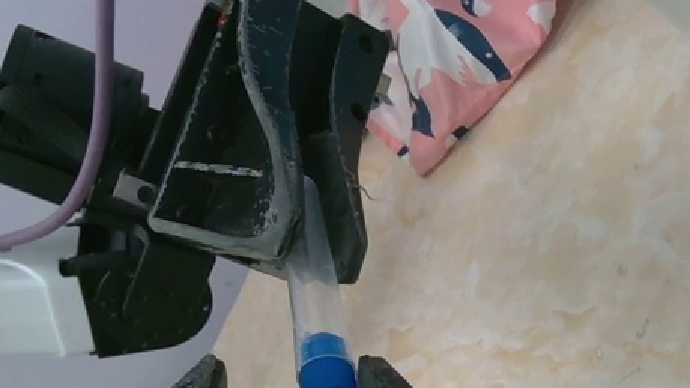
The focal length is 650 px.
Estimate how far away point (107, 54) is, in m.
0.281
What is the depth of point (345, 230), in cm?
17.6
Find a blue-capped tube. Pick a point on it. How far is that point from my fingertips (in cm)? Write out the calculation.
Where the fingertips would meet: at (295, 368), depth: about 14.9 cm
Blue-capped tube: at (323, 363), depth: about 13.9 cm
Forward = object depth - fingertip depth = 13.9 - 14.9 = -1.0 cm
Right of the fingertips: about 0.6 cm
Down from the fingertips: about -0.2 cm
Distance = sqrt(forward^2 + right^2 + down^2) = sqrt((-1.0)^2 + 0.6^2 + (-0.2)^2) = 1.2 cm
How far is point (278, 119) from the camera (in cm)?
19.2
